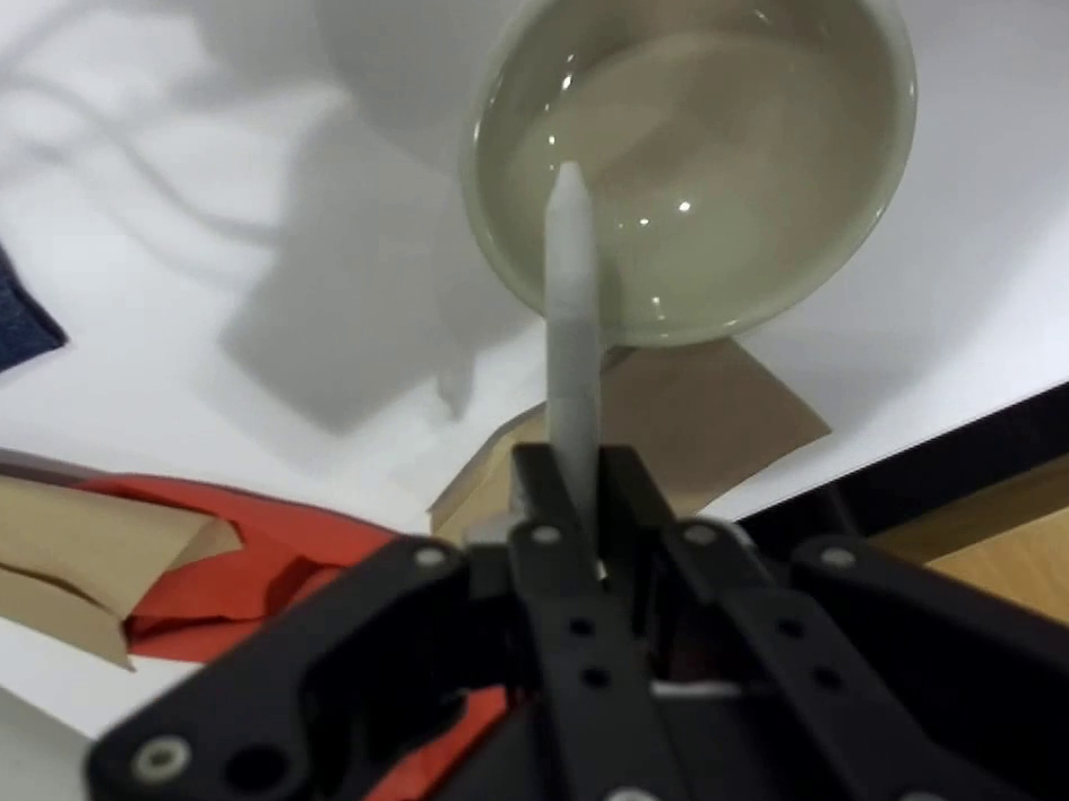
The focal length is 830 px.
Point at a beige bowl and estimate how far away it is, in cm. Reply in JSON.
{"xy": [724, 105], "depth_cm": 29.2}
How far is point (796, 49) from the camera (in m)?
0.260
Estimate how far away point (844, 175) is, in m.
0.267
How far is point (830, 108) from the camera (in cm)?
26.4
